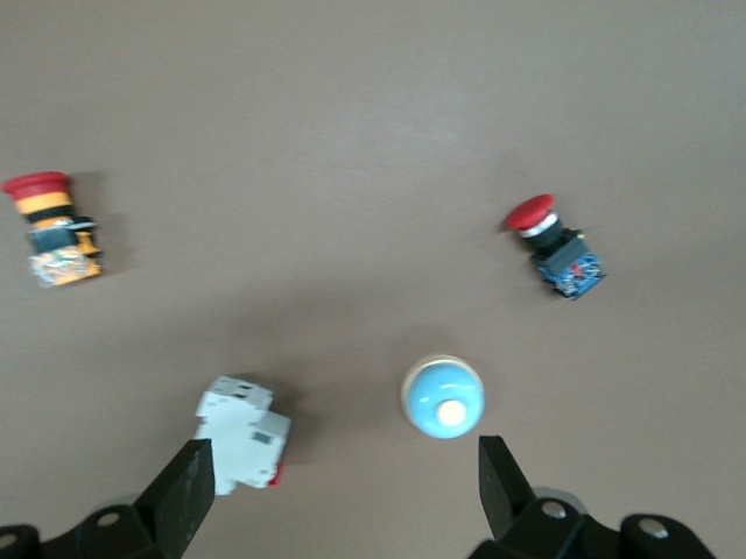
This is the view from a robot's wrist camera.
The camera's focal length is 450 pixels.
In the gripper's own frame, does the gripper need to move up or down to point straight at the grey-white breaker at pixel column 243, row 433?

Down

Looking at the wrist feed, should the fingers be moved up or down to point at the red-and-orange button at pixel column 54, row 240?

Up

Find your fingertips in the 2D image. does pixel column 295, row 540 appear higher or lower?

Lower

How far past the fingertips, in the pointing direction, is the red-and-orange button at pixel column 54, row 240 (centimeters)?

15.9 centimeters

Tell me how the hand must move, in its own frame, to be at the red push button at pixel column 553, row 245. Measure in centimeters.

Right: 14.5 centimeters, up: 6.6 centimeters, forward: 17.9 centimeters

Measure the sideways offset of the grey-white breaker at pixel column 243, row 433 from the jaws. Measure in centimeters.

Left: 8.5 centimeters

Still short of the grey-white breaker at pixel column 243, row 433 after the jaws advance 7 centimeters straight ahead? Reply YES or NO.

YES

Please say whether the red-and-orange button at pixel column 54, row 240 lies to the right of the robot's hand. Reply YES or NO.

NO

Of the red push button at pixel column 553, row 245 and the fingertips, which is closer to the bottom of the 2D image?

The fingertips

